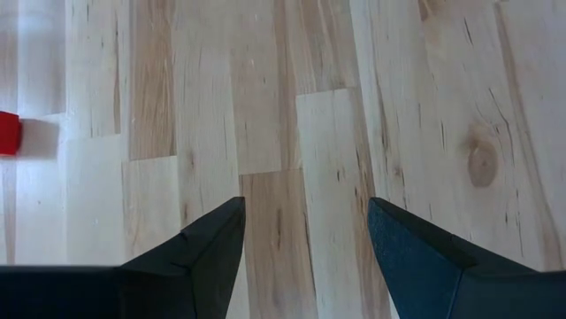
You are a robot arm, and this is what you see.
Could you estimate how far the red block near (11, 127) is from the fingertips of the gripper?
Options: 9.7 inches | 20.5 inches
9.7 inches
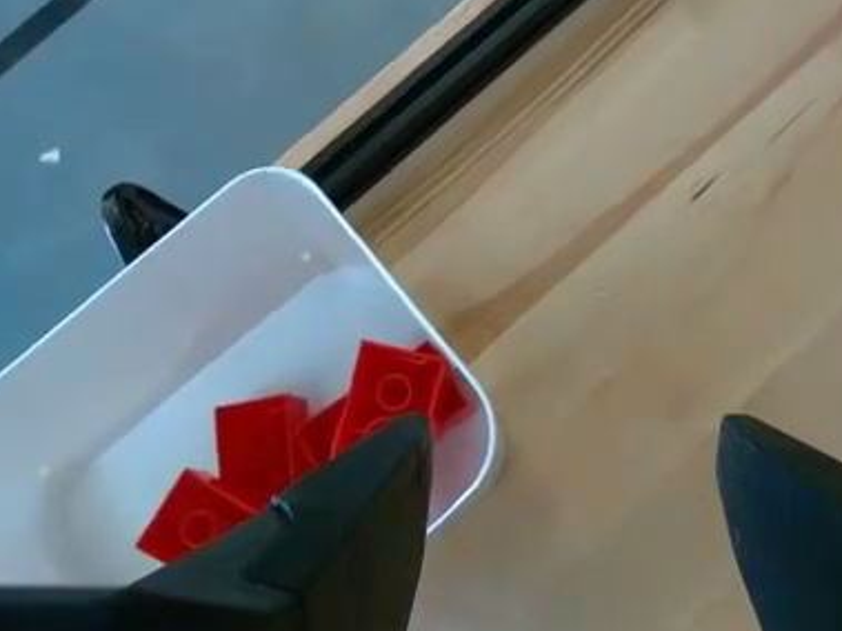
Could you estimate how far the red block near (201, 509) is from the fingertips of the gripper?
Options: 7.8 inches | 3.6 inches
7.8 inches
